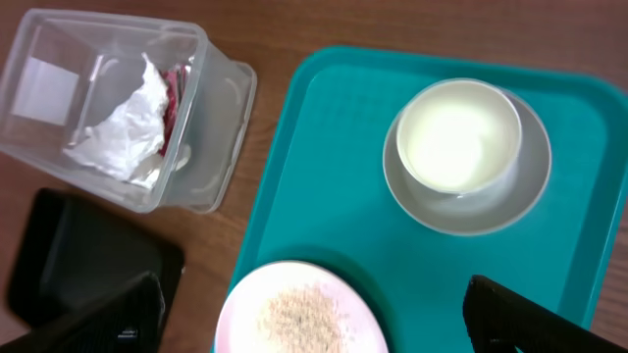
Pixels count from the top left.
If I nudge the white tissue horizontally to increase its separation from the gripper, does it move left or right?
A. right B. left
B.
Which side edge, left or right, would the white tissue leave the frame through if it took the shortest horizontal path out?
A. right B. left
B.
